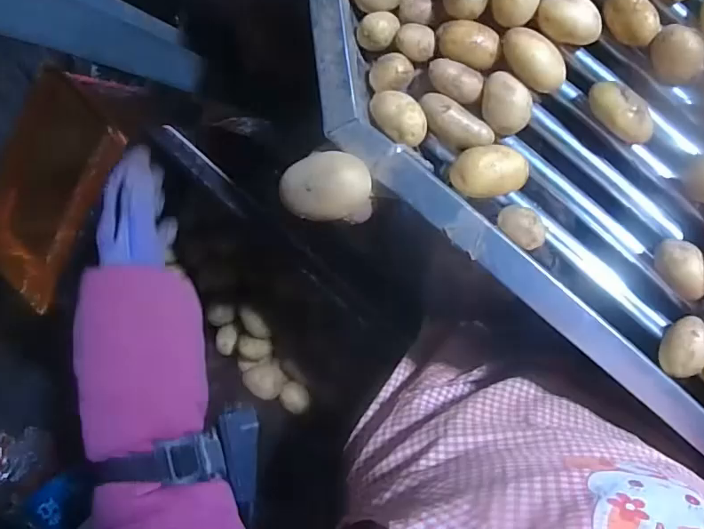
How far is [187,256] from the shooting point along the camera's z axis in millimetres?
817

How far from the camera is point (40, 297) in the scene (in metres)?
0.77

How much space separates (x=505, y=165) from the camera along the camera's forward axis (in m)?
0.38

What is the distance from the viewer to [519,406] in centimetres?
38.3

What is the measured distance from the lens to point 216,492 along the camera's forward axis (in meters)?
0.34

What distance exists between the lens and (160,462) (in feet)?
1.10

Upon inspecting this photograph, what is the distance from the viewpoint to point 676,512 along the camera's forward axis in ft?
0.66

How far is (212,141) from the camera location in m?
0.77

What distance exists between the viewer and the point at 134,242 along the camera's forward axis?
0.35 metres

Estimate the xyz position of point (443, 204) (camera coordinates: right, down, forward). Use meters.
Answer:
(0.061, -0.040, 0.362)
